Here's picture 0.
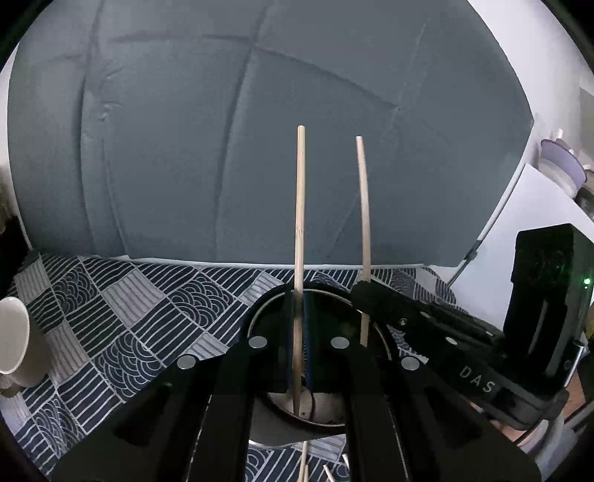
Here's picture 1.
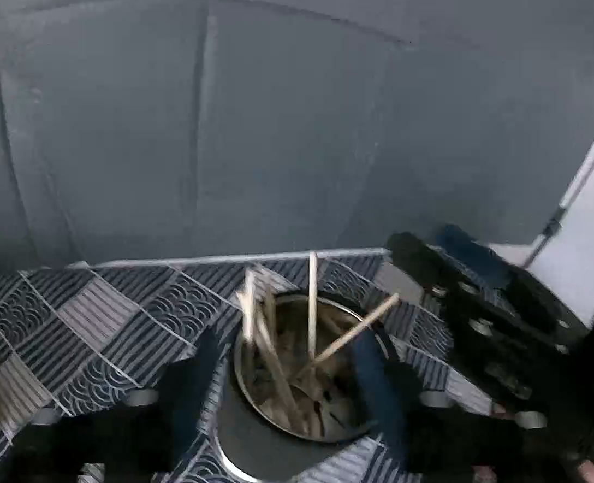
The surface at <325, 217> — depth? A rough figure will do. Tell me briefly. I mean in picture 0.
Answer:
Close to 359 mm.
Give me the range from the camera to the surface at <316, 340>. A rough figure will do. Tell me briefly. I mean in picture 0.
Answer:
81 mm or so.
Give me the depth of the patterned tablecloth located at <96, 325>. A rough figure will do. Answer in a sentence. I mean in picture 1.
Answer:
That's 325 mm.
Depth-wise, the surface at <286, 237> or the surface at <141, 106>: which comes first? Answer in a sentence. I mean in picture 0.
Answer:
It looks like the surface at <141, 106> is nearer.
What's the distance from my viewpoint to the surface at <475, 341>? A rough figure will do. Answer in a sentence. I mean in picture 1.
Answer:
The surface at <475, 341> sits about 115 mm away.
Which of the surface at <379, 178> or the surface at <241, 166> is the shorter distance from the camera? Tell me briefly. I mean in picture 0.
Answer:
Looks like the surface at <241, 166>.
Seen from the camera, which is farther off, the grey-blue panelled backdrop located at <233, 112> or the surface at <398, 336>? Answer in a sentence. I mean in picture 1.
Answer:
That's the surface at <398, 336>.
